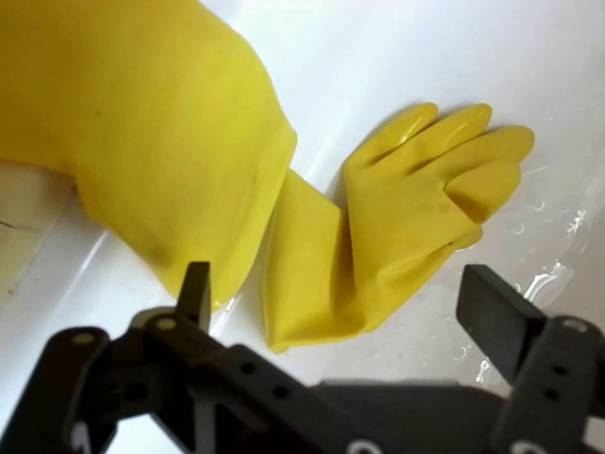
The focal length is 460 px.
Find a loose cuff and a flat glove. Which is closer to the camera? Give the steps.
Loose cuff: pixel (217, 214), depth ≈ 20.5 cm
Flat glove: pixel (387, 234), depth ≈ 30.0 cm
Compare the depths: 20.5 < 30.0
Closer to the camera: loose cuff
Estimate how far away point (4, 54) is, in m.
0.152
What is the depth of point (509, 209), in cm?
33.2
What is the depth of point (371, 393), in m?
0.093
